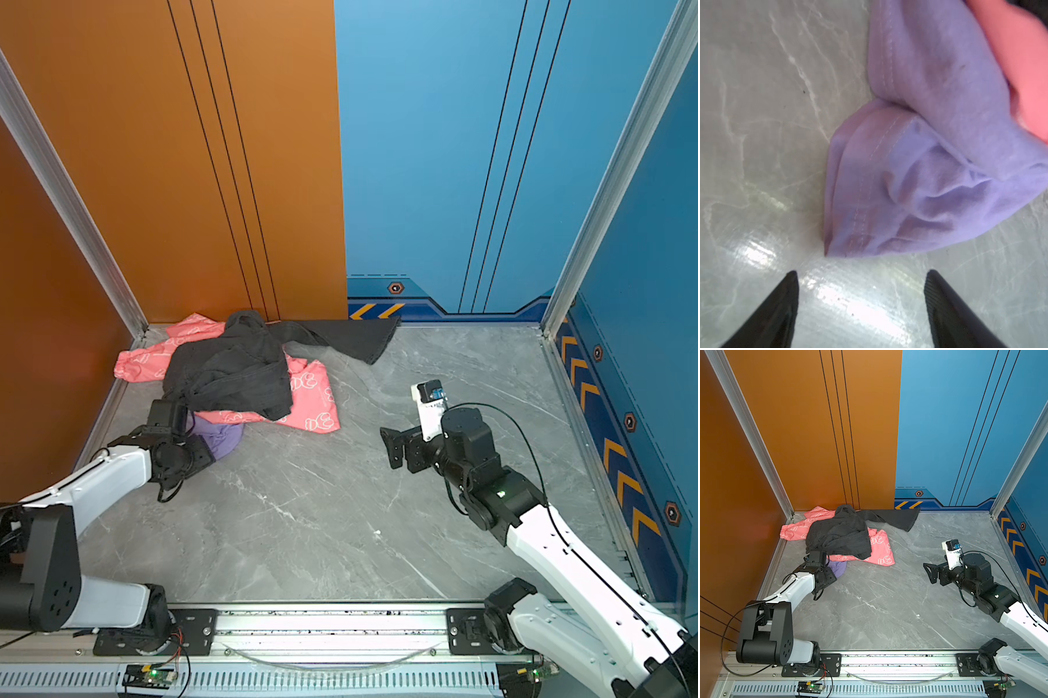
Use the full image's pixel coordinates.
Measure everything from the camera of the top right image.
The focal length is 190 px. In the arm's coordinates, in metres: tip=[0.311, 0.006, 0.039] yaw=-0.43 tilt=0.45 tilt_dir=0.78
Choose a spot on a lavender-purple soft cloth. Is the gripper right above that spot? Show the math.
Lavender-purple soft cloth: at (938, 168)
Where the gripper would land: (857, 259)
Gap right in the picture ~ 0.049 m
Gap up in the picture ~ 0.051 m
Picture right, in the arm's axes = (cos(yaw), sin(yaw)) = (cos(-0.43), sin(-0.43)) = (0.909, -0.417)
Picture up, in the arm's axes = (-sin(yaw), cos(yaw)) = (0.417, 0.909)
Move = gap right * picture right + gap up * picture up = 0.049 * (0.909, -0.417) + 0.051 * (0.417, 0.909) = (0.066, 0.026) m
Target = tip + move = (0.311, 0.006) + (0.066, 0.026) = (0.377, 0.032) m
Distance to move = sqrt(0.066**2 + 0.026**2) = 0.071 m
Lined up (within 0.02 m)? 0.071 >= 0.02, so no
